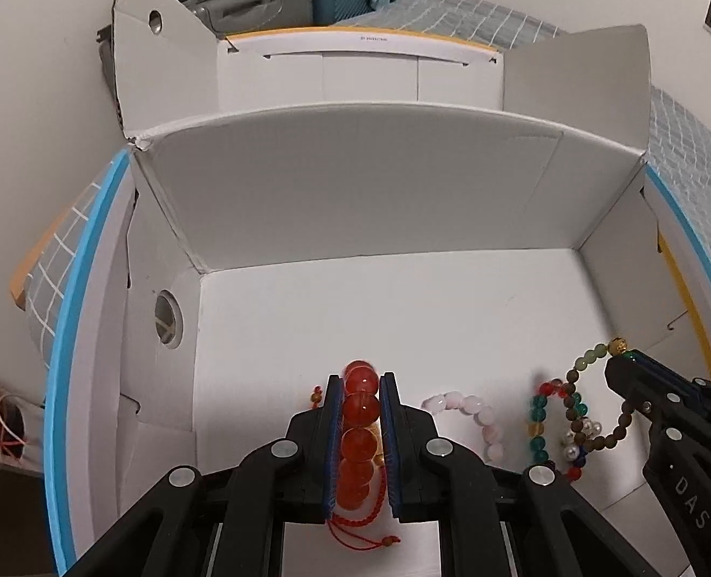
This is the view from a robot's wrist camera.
Query: what depth is the point at (127, 246) at
(in cm)
Result: 12.5 centimetres.
Query: How far back from the lens is the point at (502, 572) (cm)?
Result: 3.7 centimetres.
Query: Along the optical axis, what's the offset from the point at (280, 424) to the point at (351, 234) (cm)?
Result: 3.8 centimetres.
Query: Which of the two, the point at (364, 146) or the point at (395, 221), is further from the camera?
Result: The point at (395, 221).
Query: What's the as-the-crow-flies distance from the point at (502, 572) to the point at (364, 146) (cm)?
Result: 17.3 centimetres.
Query: camera to the point at (162, 250) distance pls
(in cm)
Result: 16.6 centimetres.
